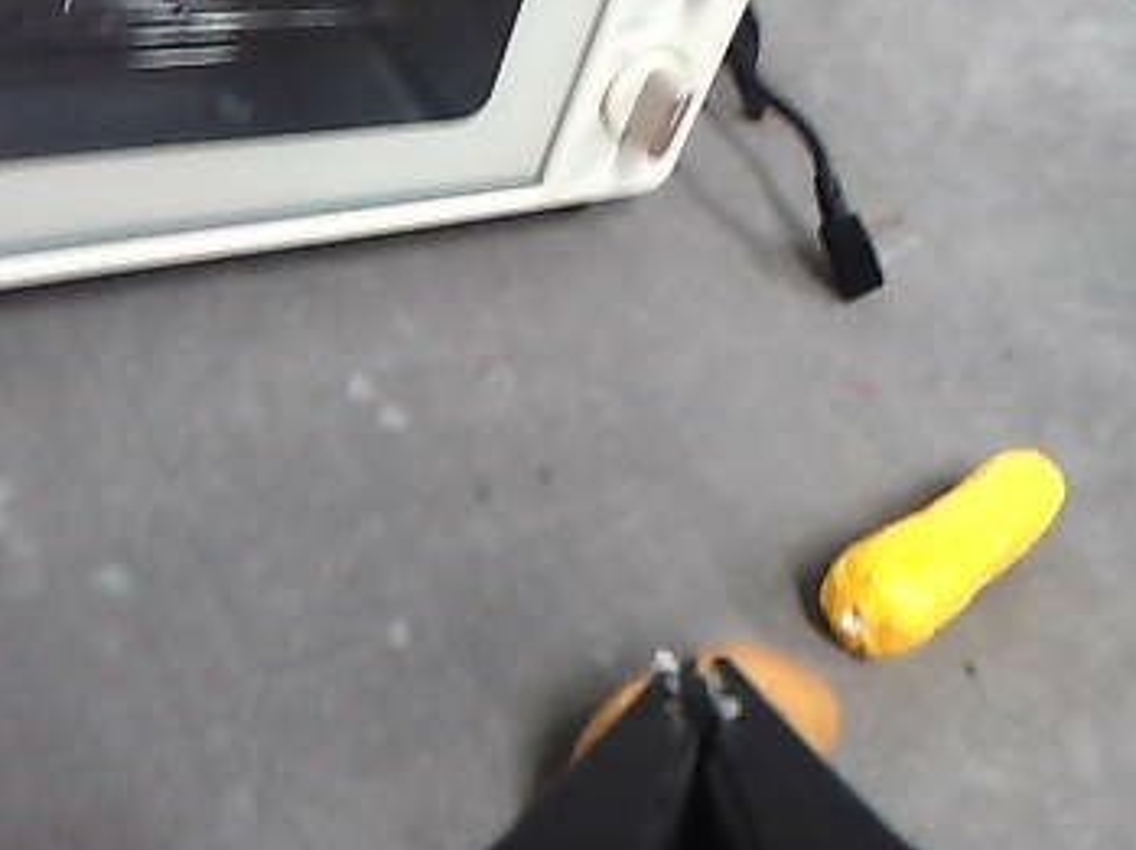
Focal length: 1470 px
the long yellow bumpy vegetable real width: 0.035 m
